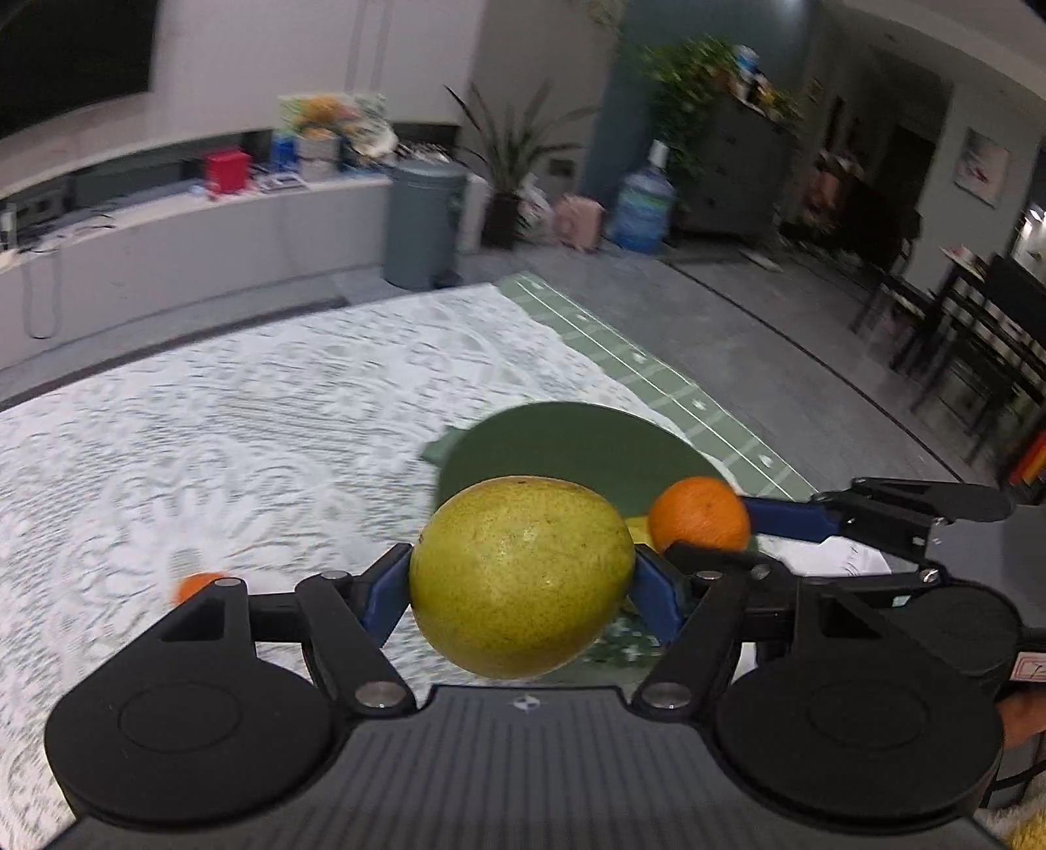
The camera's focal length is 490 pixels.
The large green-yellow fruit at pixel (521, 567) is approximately 5.8 cm in width.
